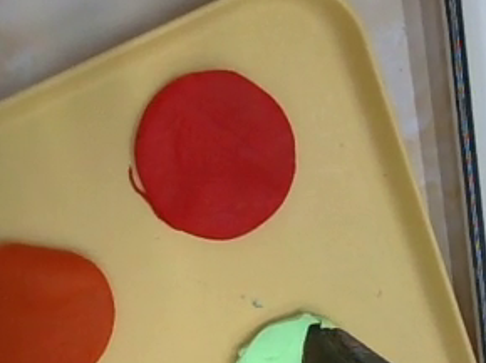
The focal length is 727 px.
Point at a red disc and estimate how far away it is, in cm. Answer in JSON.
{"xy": [211, 154], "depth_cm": 27.1}
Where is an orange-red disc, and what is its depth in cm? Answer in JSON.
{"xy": [30, 320], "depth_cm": 27.2}
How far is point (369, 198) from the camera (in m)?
0.293
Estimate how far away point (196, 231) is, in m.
0.278
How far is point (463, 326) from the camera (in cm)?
30.8
